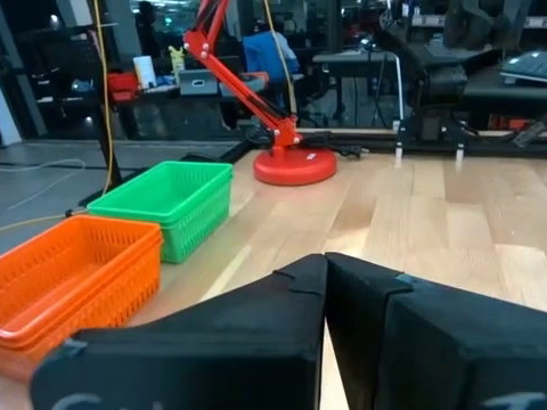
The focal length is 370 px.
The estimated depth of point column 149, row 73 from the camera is 2.42 m.
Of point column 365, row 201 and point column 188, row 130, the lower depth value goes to point column 365, row 201.
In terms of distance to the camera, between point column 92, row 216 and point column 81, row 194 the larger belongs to point column 81, row 194.
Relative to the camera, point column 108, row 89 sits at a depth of 2.30 m.
